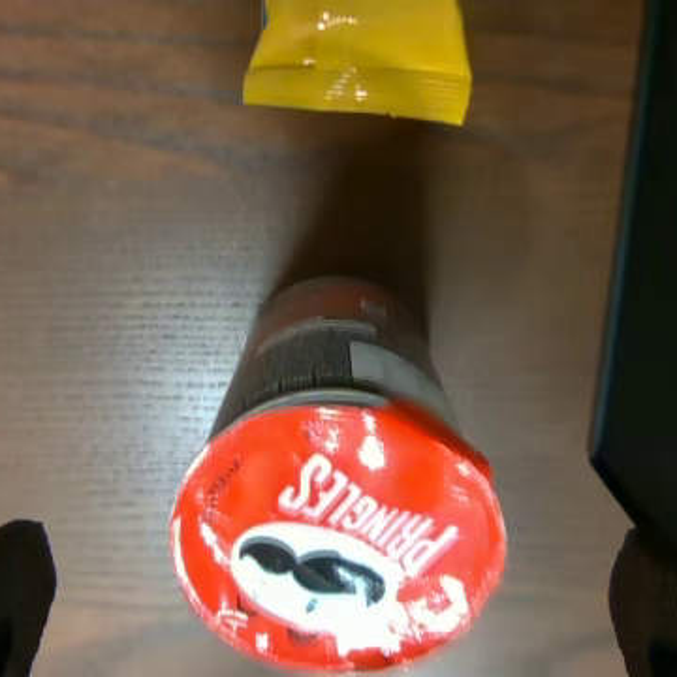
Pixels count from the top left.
Query: Which way and how far, on each of its three axes, should the hand travel to reach the long yellow packet (cm)?
Result: 0.8 to the right, then 6.9 up, then 11.7 forward
